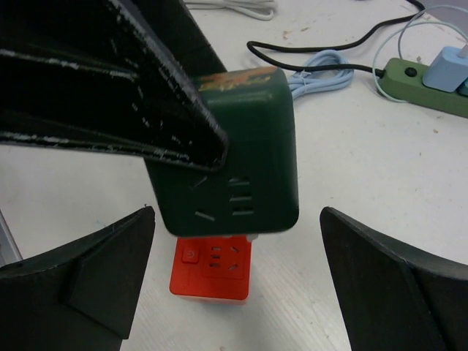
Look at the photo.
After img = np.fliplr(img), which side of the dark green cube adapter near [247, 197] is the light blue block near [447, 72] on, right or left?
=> Left
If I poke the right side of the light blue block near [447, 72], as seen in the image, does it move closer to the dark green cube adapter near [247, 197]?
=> Yes
